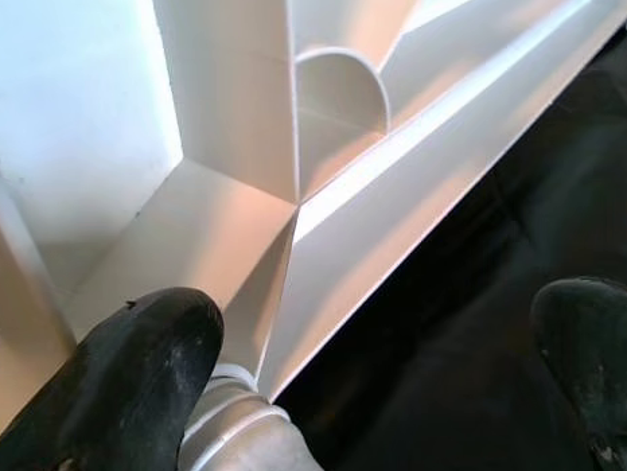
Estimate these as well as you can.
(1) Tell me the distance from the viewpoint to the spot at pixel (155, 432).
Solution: 7.7 cm
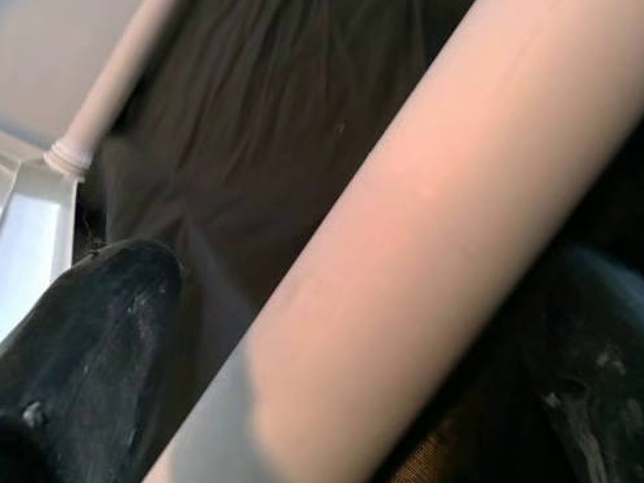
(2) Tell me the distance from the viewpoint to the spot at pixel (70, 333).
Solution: 6.4 cm
